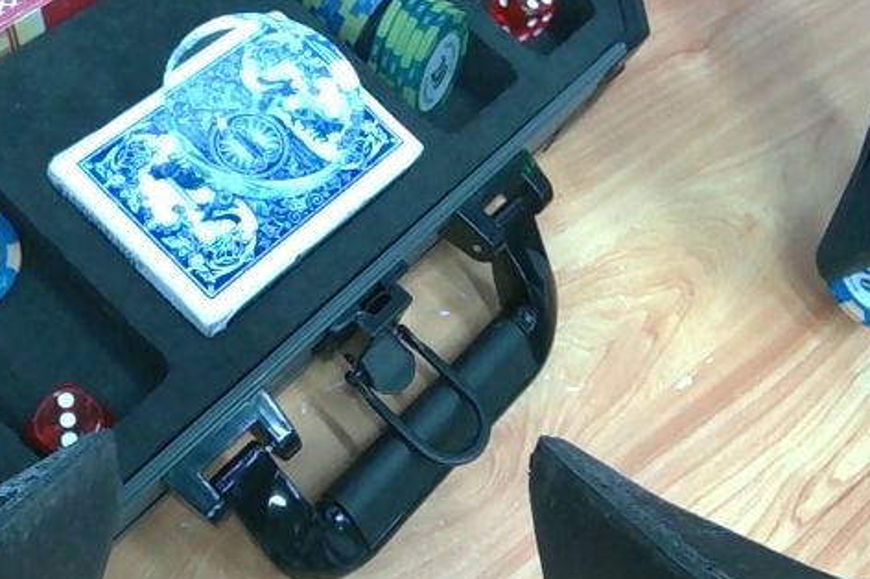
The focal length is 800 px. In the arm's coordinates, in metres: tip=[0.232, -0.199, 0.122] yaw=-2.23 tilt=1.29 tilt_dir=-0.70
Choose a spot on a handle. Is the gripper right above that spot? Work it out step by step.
Handle: pixel (319, 537)
Going straight down, the gripper lands at: (279, 533)
Error right in the image: about 0.011 m
Error up in the image: about 0.000 m
Image right, in the arm's axes = (cos(yaw), sin(yaw)) = (cos(-2.23), sin(-2.23)) = (-0.612, -0.790)
Image up, in the arm's axes = (-sin(yaw), cos(yaw)) = (0.790, -0.612)
Move = error right * image right + error up * image up = 0.011 * (-0.612, -0.790) + 0.000 * (0.790, -0.612) = (-0.007, -0.009) m
New position = tip + move = (0.232, -0.199) + (-0.007, -0.009) = (0.225, -0.208) m
Length of the move = sqrt((-0.007)^2 + (-0.009)^2) = 0.011 m
Lined up (within 0.02 m)? 0.011 < 0.02, so yes
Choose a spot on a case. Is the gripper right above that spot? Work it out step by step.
Case: pixel (85, 329)
Going straight down, the gripper lands at: (279, 533)
Error right in the image: about -0.059 m
Error up in the image: about 0.054 m
Image right, in the arm's axes = (cos(yaw), sin(yaw)) = (cos(-2.23), sin(-2.23)) = (-0.612, -0.790)
Image up, in the arm's axes = (-sin(yaw), cos(yaw)) = (0.790, -0.612)
Move = error right * image right + error up * image up = -0.059 * (-0.612, -0.790) + 0.054 * (0.790, -0.612) = (0.079, 0.014) m
New position = tip + move = (0.232, -0.199) + (0.079, 0.014) = (0.311, -0.185) m
Length of the move = sqrt(0.079^2 + 0.014^2) = 0.080 m
Lined up (within 0.02 m)? 0.080 >= 0.02, so no
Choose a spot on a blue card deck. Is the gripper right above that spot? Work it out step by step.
Blue card deck: pixel (211, 242)
Going straight down, the gripper lands at: (279, 533)
Error right in the image: about -0.025 m
Error up in the image: about 0.072 m
Image right, in the arm's axes = (cos(yaw), sin(yaw)) = (cos(-2.23), sin(-2.23)) = (-0.612, -0.790)
Image up, in the arm's axes = (-sin(yaw), cos(yaw)) = (0.790, -0.612)
Move = error right * image right + error up * image up = -0.025 * (-0.612, -0.790) + 0.072 * (0.790, -0.612) = (0.072, -0.024) m
New position = tip + move = (0.232, -0.199) + (0.072, -0.024) = (0.304, -0.223) m
Length of the move = sqrt(0.072^2 + (-0.024)^2) = 0.076 m
Lined up (within 0.02 m)? 0.076 >= 0.02, so no
